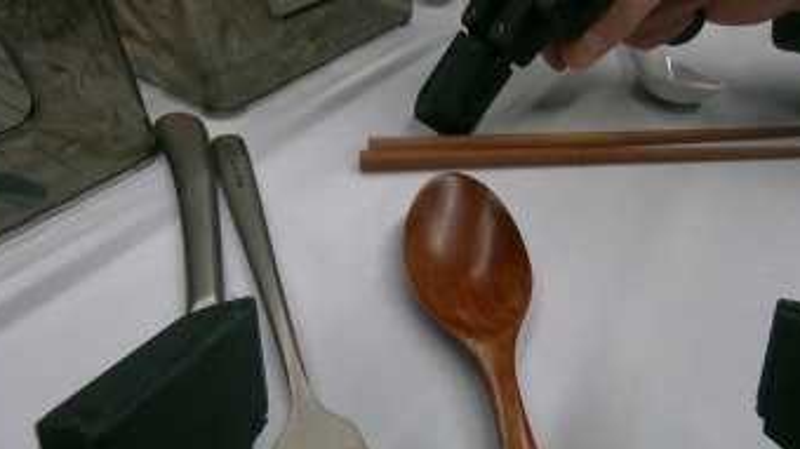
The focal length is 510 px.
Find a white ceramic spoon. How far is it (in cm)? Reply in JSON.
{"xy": [674, 78], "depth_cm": 27.0}
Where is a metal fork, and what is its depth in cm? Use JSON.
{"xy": [307, 433], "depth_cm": 13.2}
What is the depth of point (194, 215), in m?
0.174
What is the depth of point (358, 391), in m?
0.144
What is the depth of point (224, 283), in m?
0.162
